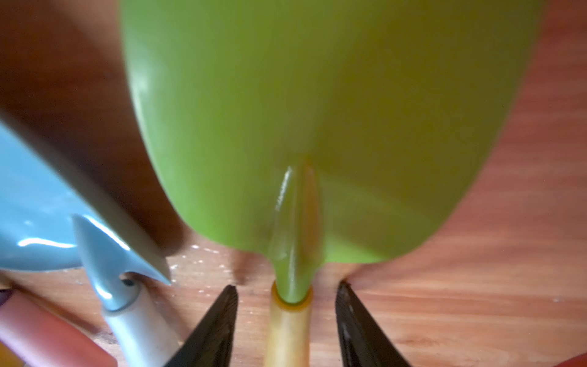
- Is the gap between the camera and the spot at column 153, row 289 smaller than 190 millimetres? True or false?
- True.
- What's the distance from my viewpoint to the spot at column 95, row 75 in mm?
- About 46 millimetres.
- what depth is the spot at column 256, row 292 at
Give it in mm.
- About 103 millimetres.
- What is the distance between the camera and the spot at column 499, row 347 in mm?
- About 122 millimetres.
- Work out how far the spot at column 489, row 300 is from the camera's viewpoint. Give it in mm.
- About 92 millimetres.
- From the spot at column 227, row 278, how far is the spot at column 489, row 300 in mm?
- About 119 millimetres.
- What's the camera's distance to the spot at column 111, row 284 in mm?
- About 88 millimetres.
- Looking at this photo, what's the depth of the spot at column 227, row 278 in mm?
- About 97 millimetres.
